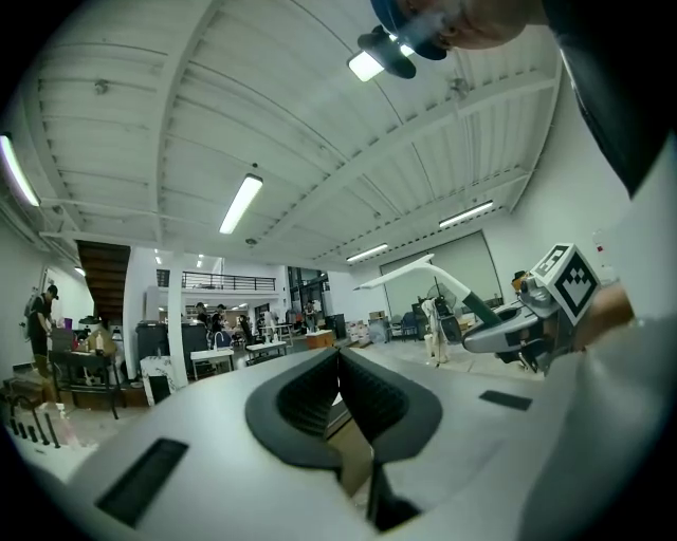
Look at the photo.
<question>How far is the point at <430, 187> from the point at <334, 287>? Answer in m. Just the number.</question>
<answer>4.38</answer>
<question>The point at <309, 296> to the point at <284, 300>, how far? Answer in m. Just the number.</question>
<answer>0.87</answer>
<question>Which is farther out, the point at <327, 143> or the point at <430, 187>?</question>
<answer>point at <430, 187></answer>
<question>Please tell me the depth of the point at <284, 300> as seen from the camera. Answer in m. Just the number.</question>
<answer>5.18</answer>
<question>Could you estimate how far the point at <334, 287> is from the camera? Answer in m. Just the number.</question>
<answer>5.79</answer>
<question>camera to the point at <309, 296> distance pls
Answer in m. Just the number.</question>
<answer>5.29</answer>
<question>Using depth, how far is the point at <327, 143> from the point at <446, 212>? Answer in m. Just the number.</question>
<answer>3.20</answer>
